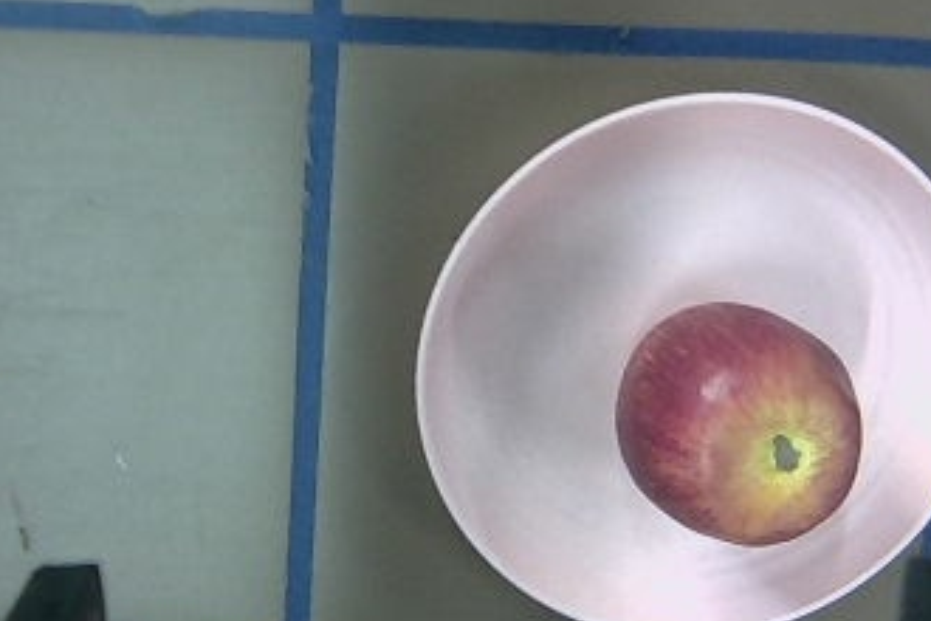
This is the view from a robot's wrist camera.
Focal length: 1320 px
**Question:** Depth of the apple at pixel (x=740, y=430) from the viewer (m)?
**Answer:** 0.407

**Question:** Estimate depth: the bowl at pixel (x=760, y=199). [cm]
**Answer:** 45.5

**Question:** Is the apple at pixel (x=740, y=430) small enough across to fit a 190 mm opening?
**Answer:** Yes.

